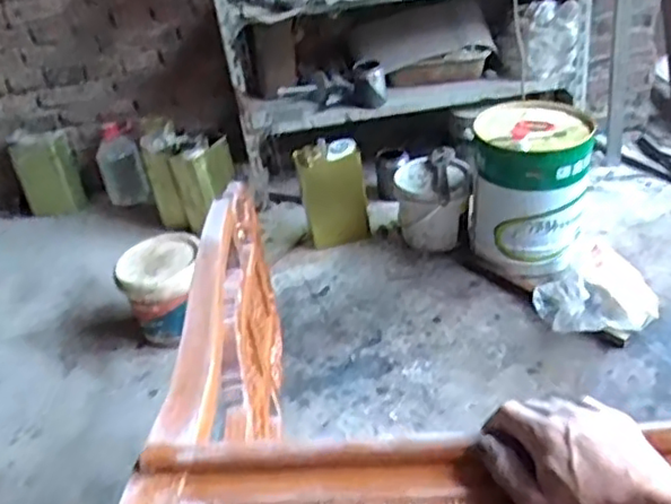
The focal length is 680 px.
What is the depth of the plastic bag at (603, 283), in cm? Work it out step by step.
Opposite edges: (532, 297), (658, 297)
Actual span: about 27.4 cm
Span in the image = 658 - 532 = 126 px
Depth = focal length * actual span / span in the image = 680 * 27.4 / 126 = 147.9 cm
